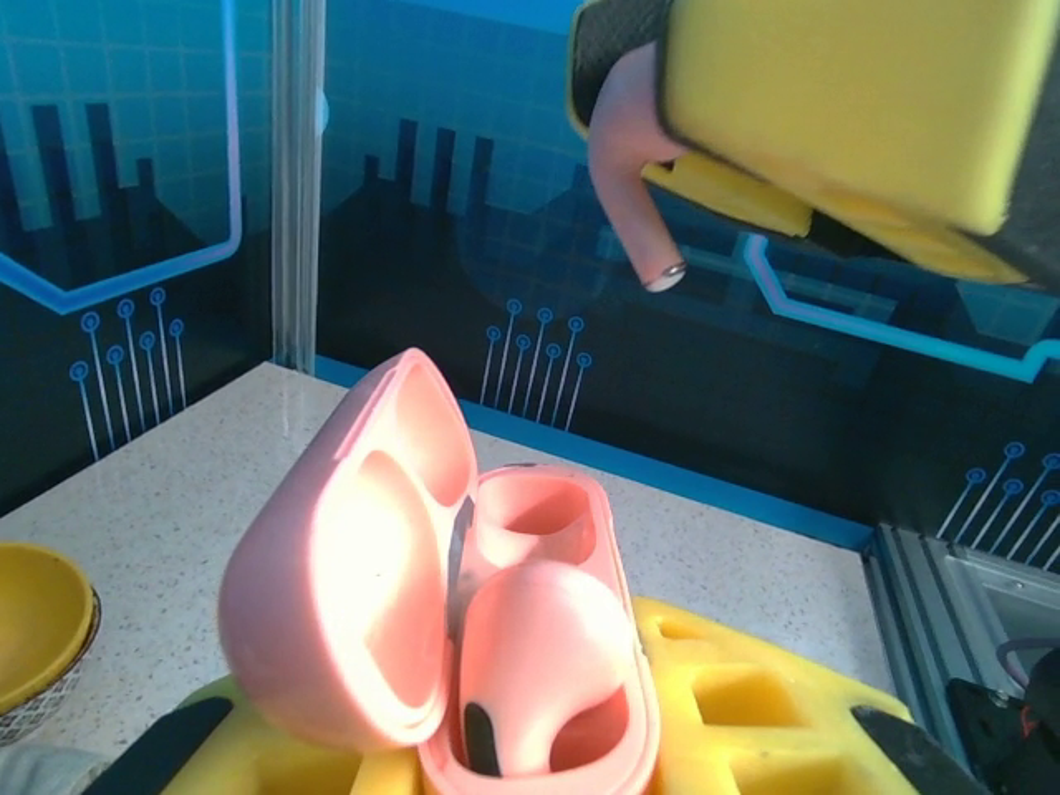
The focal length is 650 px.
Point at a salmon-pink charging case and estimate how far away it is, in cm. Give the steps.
Location: (355, 575)
Edge pixels: (279, 487), (653, 765)
Size in the image = √((653 - 279)² + (765 - 487)²) = 466 px
Real size ≈ 4.0 cm
Distance = focal length · real size / size in the image = 650 · 4.0 / 466 = 5.6 cm
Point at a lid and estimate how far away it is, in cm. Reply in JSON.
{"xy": [337, 628], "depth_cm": 4.7}
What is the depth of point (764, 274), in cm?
64.0
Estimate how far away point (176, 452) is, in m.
0.605
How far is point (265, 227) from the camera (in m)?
0.724
